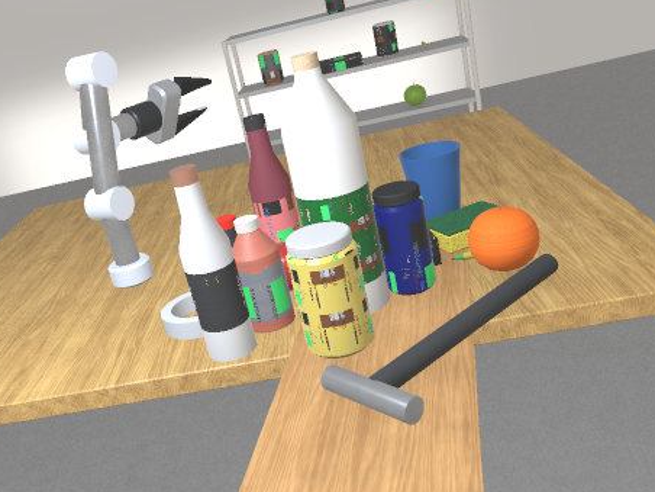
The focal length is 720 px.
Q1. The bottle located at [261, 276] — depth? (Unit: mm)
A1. 860

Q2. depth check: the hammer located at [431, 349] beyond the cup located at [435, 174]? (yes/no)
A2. no

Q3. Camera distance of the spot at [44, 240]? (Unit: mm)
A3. 1495

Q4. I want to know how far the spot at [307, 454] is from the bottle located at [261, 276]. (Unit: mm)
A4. 270

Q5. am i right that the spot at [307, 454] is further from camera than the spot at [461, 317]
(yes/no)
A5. no

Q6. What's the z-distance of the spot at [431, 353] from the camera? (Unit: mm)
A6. 735

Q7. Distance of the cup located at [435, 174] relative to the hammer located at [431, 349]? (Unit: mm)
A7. 391

